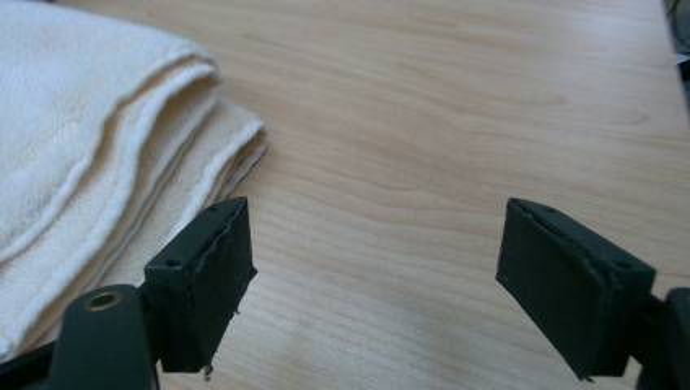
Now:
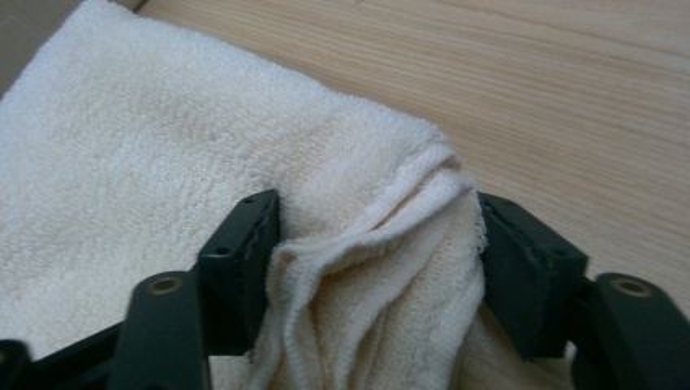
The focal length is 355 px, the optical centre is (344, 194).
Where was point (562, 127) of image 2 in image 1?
[301, 96]
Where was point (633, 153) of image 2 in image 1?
[332, 107]
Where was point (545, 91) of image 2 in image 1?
[296, 81]
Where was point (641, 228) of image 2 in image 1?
[329, 137]
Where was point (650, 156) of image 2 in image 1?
[338, 108]
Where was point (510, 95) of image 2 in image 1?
[277, 82]
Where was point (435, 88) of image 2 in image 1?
[236, 79]
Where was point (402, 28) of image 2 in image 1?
[221, 48]
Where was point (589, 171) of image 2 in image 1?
[310, 115]
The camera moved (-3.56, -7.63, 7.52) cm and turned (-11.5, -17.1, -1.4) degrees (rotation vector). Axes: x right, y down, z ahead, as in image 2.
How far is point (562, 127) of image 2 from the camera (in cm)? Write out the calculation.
Same point in image 1: (301, 96)
Lens distortion: small
Without the rotation = (301, 96) rotated by (11.5, 17.1, 1.4) degrees = (413, 12)
Parallax in x = 413 − 562 = -149 px
Pixels from centre = 413 − 344 = 69 px
Depth = (focal length × move right − pixels from centre × move ahead) / parallax = (355 × (-3.56) − 69 × 7.52) / (-149) = (-1263.8 − 518.88) / (-149) = -1782.68 / (-149) = 12.0 cm
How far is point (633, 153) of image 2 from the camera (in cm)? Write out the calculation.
Same point in image 1: (332, 107)
Lens distortion: small
Without the rotation = (332, 107) rotated by (11.5, 17.1, 1.4) degrees = (447, 22)
Parallax in x = 447 − 633 = -186 px
Pixels from centre = 447 − 344 = 103 px
Depth = (focal length × move right − pixels from centre × move ahead) / parallax = (355 × (-3.56) − 103 × 7.52) / (-186) = (-1263.8 − 774.56) / (-186) = -2038.36 / (-186) = 11.0 cm
